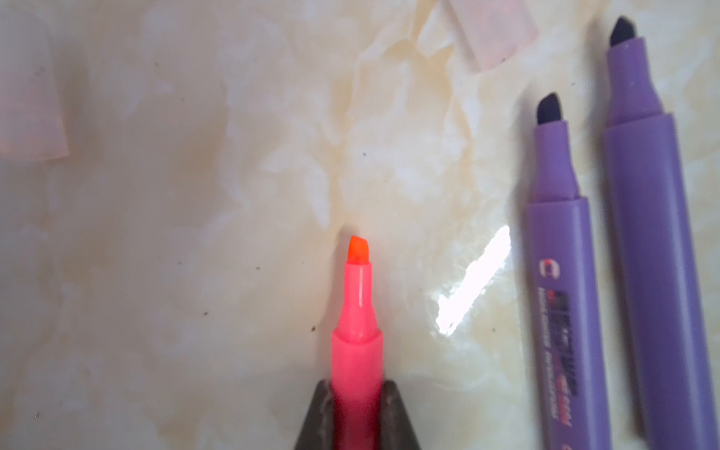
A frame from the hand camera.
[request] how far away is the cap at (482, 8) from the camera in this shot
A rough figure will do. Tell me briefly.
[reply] Estimated at 89 mm.
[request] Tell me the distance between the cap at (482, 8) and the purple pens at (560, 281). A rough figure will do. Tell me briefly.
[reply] Looks like 75 mm.
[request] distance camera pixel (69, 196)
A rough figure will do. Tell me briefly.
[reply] Approximately 93 mm.
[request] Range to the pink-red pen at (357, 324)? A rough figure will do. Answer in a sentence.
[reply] It's roughly 86 mm from the lens.
